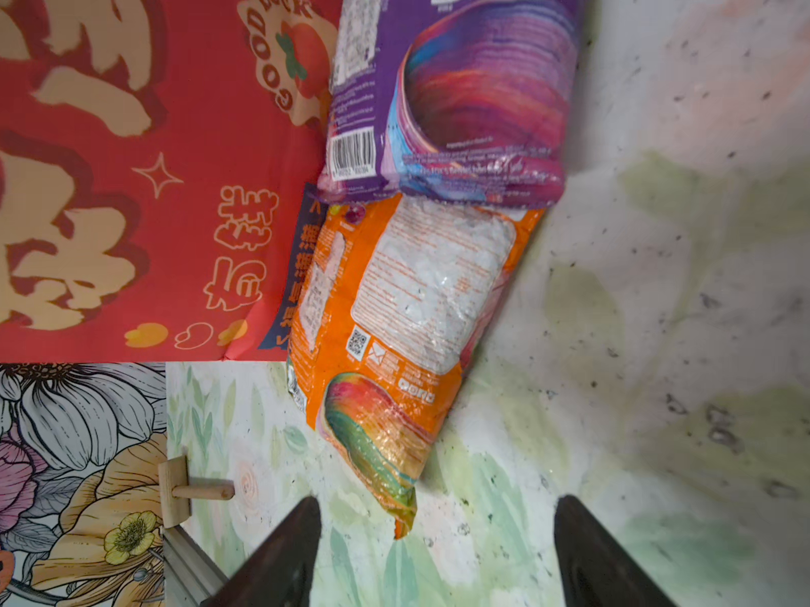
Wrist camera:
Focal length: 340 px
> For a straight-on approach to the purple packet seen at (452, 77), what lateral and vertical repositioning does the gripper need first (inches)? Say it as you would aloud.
Right by zero inches; up by four inches.
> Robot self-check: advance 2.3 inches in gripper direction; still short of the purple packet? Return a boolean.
True
